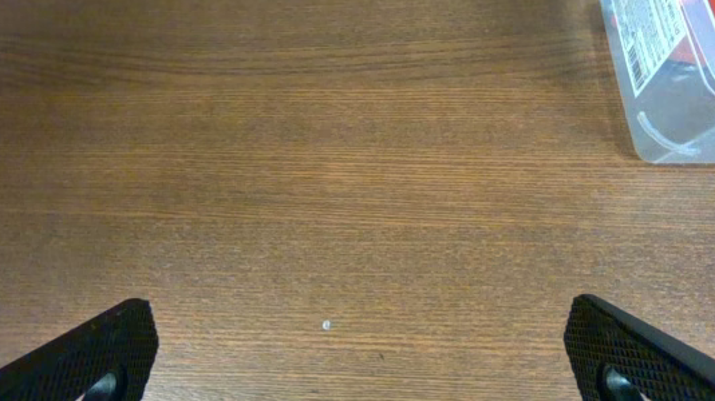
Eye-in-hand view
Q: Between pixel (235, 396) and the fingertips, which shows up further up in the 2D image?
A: The fingertips
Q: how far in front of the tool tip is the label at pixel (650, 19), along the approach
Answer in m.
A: 0.161 m
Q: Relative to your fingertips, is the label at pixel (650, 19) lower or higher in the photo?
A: Higher
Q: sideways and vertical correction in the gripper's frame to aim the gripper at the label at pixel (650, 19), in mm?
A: Right 147 mm, up 43 mm
